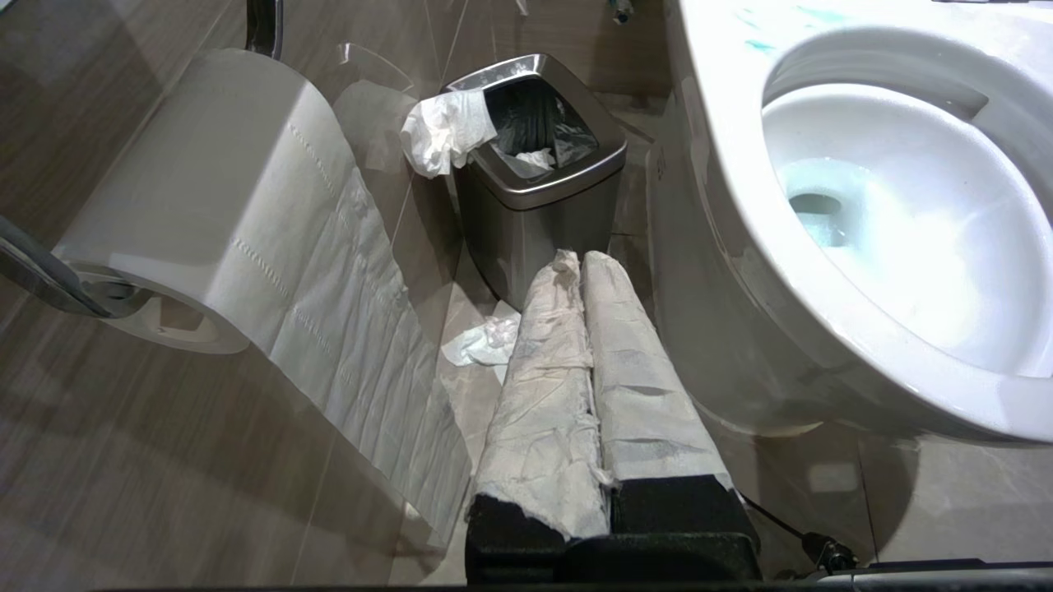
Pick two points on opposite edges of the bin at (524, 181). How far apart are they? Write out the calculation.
Physical span: about 20.9 cm
Edges: (456, 194), (624, 164)
Span in the image = sqrt((624 - 456)^2 + (194 - 164)^2) = 171 px
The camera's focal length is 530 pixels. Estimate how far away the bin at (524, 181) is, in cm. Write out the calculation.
Depth = focal length * physical span / span in the image = 530 * 20.9 / 171 = 64.8 cm
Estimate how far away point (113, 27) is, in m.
0.216
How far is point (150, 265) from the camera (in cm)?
15.7
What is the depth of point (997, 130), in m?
0.526
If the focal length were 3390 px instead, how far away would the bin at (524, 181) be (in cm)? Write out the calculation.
Depth = focal length * physical span / span in the image = 3390 * 20.9 / 171 = 414.3 cm
